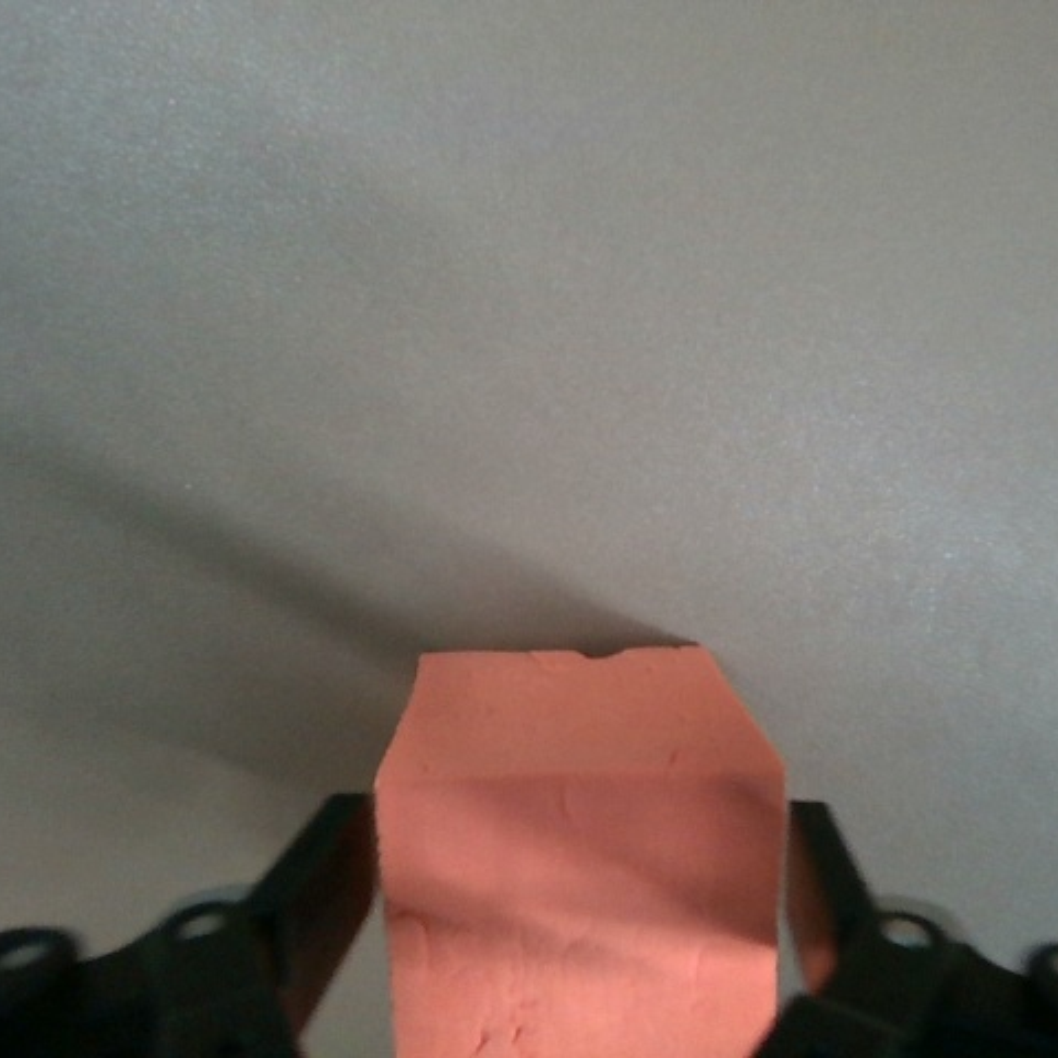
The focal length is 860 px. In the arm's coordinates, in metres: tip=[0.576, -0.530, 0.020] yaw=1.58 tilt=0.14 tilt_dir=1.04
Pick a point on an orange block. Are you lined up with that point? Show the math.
Orange block: at (578, 847)
Where the gripper would land: (579, 861)
Gap right in the picture ~ -0.002 m
Gap up in the picture ~ 0.023 m
Picture right, in the arm's axes = (cos(yaw), sin(yaw)) = (cos(1.58), sin(1.58)) = (-0.009, 1.000)
Picture up, in the arm's axes = (-sin(yaw), cos(yaw)) = (-1.000, -0.009)
Move = gap right * picture right + gap up * picture up = -0.002 * (-0.009, 1.000) + 0.023 * (-1.000, -0.009) = (-0.023, -0.002) m
Goal = tip + move = (0.576, -0.530) + (-0.023, -0.002) = (0.553, -0.532) m
Length of the move = sqrt((-0.023)**2 + (-0.002)**2) = 0.023 m
Lined up (within 0.02 m)? 0.023 >= 0.02, so no
